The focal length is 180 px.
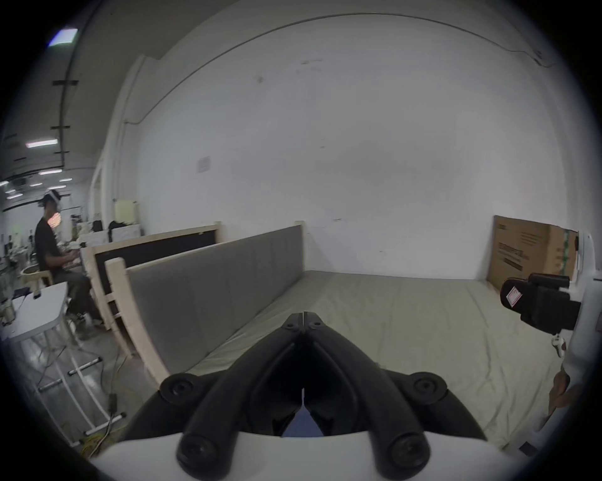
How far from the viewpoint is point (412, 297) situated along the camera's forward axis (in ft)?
2.665

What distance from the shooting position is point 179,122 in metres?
1.742

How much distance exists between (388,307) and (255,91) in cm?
201.7

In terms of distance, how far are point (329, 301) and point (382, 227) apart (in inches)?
24.96

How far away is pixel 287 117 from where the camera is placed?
1.219 meters

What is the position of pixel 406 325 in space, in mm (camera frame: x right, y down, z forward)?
(435, 346, 602)

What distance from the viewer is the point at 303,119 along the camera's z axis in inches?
46.29

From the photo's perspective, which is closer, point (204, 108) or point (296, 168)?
point (296, 168)

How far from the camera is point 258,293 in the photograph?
2.505ft

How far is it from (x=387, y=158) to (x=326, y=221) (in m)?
0.621

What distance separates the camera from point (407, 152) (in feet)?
3.167

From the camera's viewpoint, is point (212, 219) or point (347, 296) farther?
point (212, 219)

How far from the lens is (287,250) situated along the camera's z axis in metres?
1.048

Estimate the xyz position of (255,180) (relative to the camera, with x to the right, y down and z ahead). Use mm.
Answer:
(-383, -515, 1415)

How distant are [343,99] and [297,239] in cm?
111.8

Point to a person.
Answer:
(52, 246)

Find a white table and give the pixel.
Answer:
(32, 312)

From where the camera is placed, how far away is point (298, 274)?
1199mm

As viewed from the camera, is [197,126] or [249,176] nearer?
[249,176]
